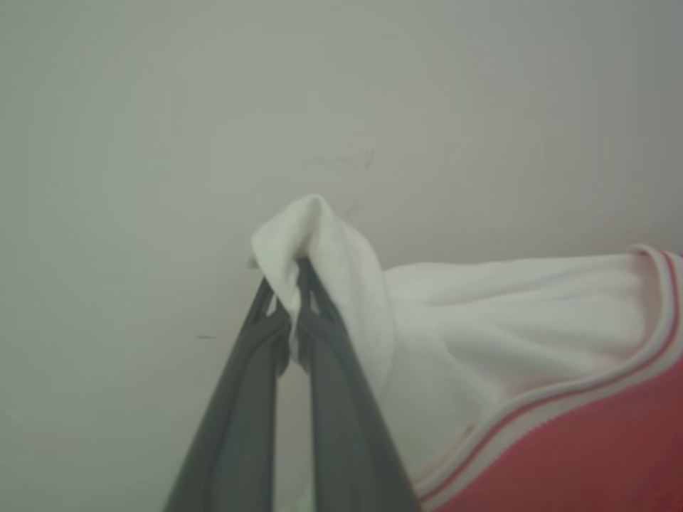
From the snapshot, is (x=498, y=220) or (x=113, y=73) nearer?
(x=113, y=73)

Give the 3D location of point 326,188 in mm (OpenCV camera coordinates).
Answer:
(-10, -47, 241)

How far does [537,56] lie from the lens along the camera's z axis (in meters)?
0.230

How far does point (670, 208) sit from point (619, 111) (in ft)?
0.289

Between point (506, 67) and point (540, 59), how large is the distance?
22 mm

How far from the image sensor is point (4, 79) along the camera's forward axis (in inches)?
7.71

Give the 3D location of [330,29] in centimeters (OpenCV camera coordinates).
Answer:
(-0.7, -14.5, 21.7)

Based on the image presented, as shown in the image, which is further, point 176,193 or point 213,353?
point 213,353

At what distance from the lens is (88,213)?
0.231 metres

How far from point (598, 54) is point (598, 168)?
7.5 centimetres

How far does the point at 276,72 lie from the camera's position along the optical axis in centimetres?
21.7

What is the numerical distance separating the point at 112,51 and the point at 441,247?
10.28 inches

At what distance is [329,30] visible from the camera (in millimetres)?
217

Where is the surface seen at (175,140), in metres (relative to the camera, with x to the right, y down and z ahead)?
(-0.111, -0.078, 0.221)

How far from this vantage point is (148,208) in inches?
9.20

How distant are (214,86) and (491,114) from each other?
0.183 m

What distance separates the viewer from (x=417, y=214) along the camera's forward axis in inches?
9.99

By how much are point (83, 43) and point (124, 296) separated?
7.00 inches

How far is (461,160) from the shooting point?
9.60 inches

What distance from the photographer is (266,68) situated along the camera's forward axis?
216mm

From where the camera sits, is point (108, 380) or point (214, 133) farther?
point (108, 380)
